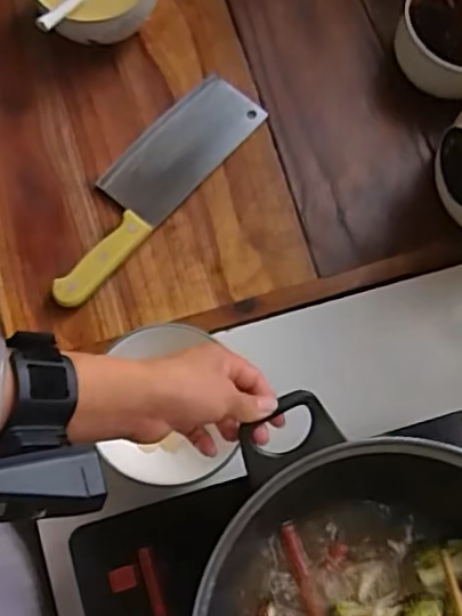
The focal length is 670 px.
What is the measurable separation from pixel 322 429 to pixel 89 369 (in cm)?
17.4

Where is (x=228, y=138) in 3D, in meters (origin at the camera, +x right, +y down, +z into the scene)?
(-0.004, -0.174, 0.700)

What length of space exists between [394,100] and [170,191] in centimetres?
25.7

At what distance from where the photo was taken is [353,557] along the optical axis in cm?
50.4

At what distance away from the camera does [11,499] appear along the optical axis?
321mm

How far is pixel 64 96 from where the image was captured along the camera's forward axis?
2.289 ft

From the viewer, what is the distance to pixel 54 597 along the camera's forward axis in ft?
1.83

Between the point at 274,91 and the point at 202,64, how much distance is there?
84 mm

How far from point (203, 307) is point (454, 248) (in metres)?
0.25

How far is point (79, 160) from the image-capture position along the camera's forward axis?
0.68 meters

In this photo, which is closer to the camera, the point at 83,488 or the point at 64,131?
the point at 83,488

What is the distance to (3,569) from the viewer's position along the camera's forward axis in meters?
0.47

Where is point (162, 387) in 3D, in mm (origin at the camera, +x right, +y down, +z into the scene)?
(-41, 48, 391)

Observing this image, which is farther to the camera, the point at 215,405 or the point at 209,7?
the point at 209,7

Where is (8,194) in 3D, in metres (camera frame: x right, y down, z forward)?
(-0.223, -0.112, 0.663)

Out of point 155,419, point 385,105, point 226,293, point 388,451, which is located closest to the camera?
point 155,419

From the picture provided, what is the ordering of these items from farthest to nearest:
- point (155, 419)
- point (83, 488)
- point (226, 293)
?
point (226, 293) → point (155, 419) → point (83, 488)

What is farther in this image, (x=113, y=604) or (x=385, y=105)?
(x=385, y=105)

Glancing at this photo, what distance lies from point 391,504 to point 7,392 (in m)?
0.32

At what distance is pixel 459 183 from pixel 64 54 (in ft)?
1.39

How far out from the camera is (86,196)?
67.1cm

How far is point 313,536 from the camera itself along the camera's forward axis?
0.51 metres

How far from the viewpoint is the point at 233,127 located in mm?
706
